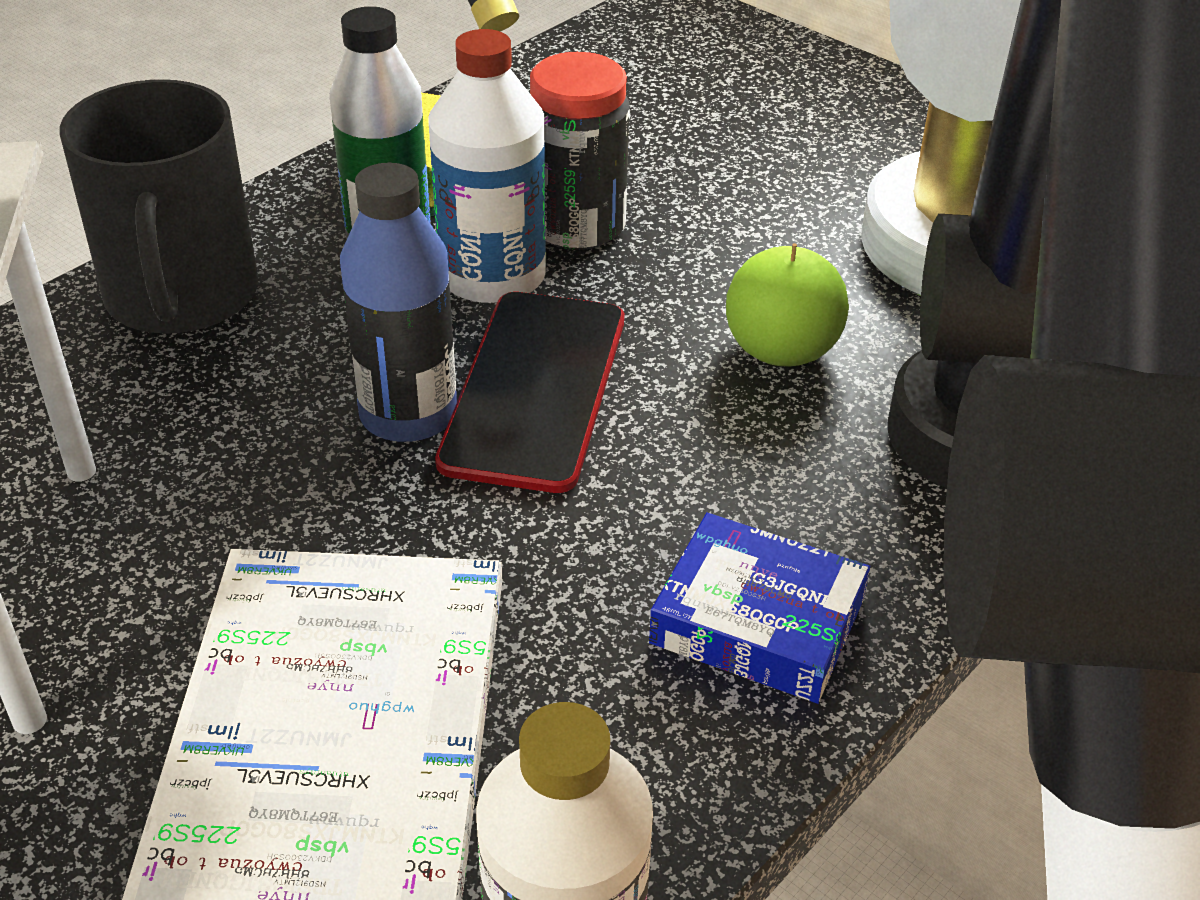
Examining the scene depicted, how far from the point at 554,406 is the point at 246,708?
24.4cm

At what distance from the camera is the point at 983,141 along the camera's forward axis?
0.845 metres

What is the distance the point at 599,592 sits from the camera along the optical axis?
2.370 feet

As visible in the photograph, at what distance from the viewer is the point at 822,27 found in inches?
44.78

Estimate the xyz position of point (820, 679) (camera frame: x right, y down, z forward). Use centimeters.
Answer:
(9.7, 10.1, 66.3)

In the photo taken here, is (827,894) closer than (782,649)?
No

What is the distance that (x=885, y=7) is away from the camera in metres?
1.090

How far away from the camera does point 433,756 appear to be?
2.079 feet

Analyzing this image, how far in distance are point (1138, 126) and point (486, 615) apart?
0.389 m

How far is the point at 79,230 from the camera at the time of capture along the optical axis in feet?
8.020

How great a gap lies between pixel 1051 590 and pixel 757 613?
0.360m

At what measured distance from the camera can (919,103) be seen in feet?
3.499

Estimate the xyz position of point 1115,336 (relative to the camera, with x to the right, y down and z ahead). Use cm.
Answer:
(12.2, -2.7, 35.5)

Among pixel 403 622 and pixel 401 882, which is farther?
pixel 403 622

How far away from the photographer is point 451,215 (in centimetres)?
85.5

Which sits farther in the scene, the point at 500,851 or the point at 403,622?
the point at 403,622

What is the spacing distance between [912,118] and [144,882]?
72.9cm

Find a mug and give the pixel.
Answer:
[162, 203]
